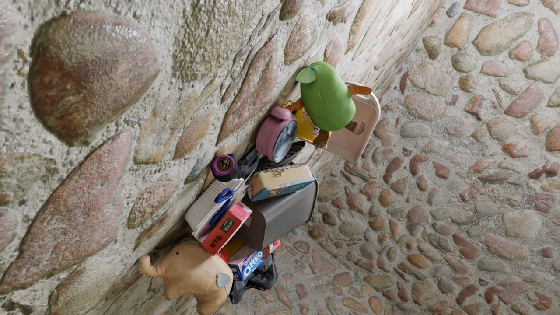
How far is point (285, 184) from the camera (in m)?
1.02
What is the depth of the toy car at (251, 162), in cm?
104.8
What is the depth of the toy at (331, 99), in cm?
102.5
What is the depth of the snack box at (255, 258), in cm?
116.8
